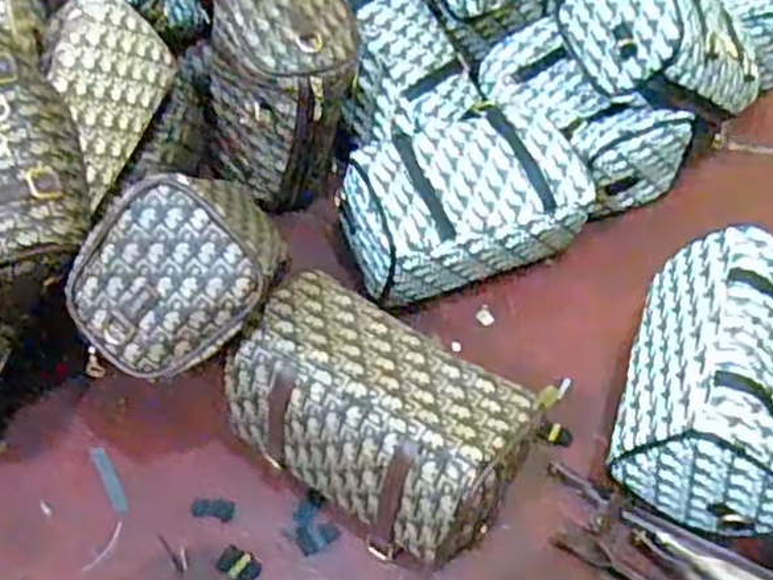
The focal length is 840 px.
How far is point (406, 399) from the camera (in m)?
0.592
